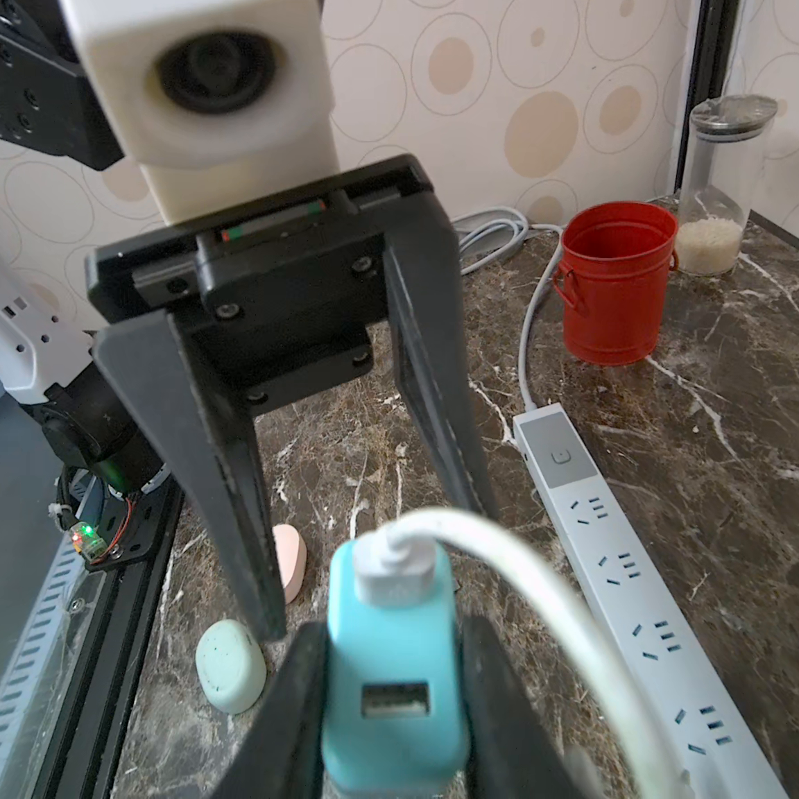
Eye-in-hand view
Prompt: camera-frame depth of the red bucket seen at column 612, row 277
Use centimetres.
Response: 40.1

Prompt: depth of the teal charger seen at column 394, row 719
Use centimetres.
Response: 7.9

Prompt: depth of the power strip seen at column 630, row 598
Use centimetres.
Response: 29.0

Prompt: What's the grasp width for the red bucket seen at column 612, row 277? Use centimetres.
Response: 9.7

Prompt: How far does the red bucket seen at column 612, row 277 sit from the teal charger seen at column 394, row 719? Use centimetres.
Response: 39.7

